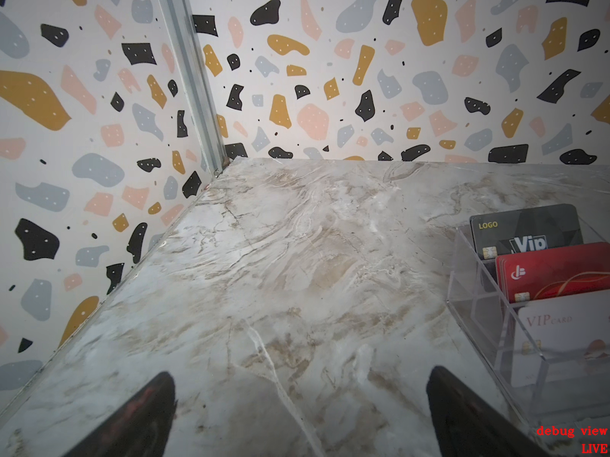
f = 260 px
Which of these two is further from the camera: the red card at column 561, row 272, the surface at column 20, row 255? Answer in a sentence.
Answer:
It would be the surface at column 20, row 255.
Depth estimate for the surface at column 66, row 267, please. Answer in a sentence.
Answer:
It's about 27.7 centimeters away.
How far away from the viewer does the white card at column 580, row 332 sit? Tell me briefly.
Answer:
16.7 centimeters or so.
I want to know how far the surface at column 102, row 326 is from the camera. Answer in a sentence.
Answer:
I'd say 23.3 centimeters.
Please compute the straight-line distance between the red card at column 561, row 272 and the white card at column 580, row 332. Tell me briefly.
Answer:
Straight line: 3.8 centimeters.
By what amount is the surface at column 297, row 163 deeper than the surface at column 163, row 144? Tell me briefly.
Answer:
Close to 6.7 centimeters.
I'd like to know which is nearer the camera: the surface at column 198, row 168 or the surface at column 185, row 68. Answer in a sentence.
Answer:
Pretty sure it's the surface at column 185, row 68.
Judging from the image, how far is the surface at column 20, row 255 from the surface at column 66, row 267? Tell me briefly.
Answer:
Best guess: 4.2 centimeters.
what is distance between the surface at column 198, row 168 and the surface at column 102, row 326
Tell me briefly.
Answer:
Somewhere around 32.3 centimeters.
